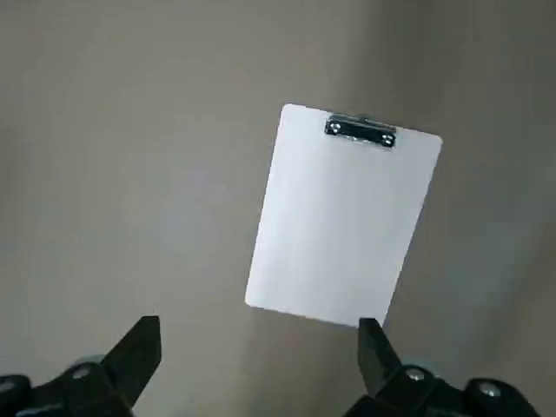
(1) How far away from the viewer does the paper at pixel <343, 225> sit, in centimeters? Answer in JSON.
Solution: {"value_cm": 49.6}
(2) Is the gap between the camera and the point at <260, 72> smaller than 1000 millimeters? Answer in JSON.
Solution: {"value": true}
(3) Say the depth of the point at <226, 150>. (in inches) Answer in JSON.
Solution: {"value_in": 18.8}
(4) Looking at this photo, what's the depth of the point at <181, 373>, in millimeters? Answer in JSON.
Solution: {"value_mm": 572}
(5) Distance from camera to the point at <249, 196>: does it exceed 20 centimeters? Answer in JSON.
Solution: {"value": true}
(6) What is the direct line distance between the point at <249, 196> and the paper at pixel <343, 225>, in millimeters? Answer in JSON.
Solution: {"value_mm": 144}
